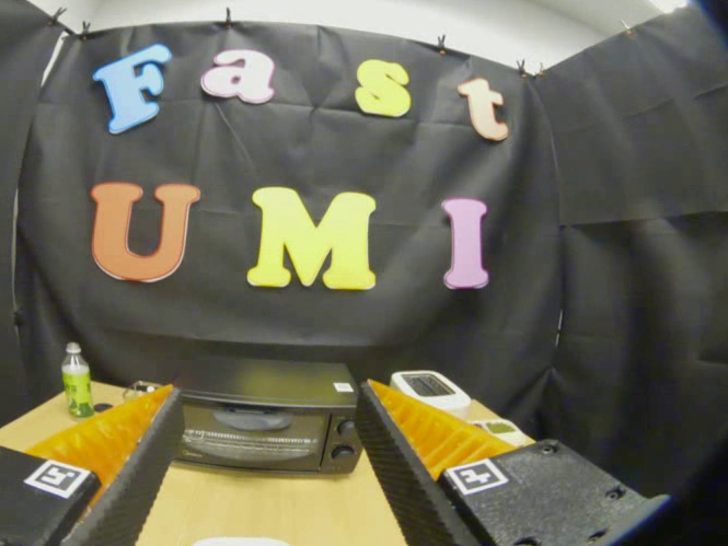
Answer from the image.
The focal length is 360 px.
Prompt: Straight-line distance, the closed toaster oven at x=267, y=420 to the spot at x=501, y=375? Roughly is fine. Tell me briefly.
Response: About 89 centimetres.

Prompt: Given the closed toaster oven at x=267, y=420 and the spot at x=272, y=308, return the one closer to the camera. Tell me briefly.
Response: Looks like the closed toaster oven at x=267, y=420.

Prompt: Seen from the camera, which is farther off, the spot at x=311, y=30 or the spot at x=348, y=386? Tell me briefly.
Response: The spot at x=311, y=30.

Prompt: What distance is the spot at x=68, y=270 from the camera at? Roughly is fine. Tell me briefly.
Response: Roughly 72 centimetres.

